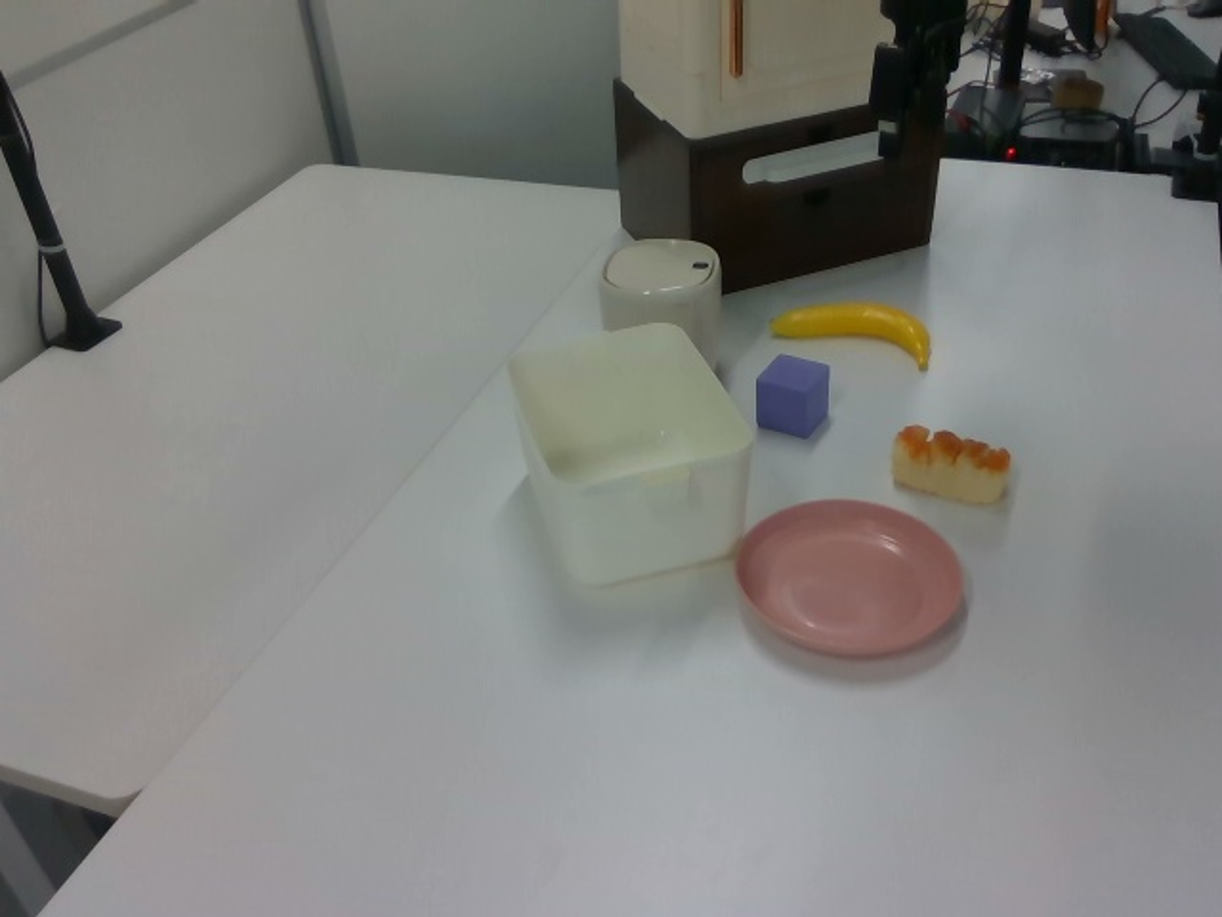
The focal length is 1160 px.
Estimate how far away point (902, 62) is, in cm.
99.4
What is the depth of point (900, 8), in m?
1.000
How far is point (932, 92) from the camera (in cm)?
110.5
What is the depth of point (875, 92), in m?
1.016
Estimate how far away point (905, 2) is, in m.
0.994
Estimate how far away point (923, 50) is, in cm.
102.6
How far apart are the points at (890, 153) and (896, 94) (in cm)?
6.2
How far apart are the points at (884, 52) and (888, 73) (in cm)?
1.8
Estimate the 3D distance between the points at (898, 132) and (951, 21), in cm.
10.0
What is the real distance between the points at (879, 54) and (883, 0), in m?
0.055
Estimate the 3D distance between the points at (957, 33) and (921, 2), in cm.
10.9
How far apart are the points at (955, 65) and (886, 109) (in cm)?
13.7
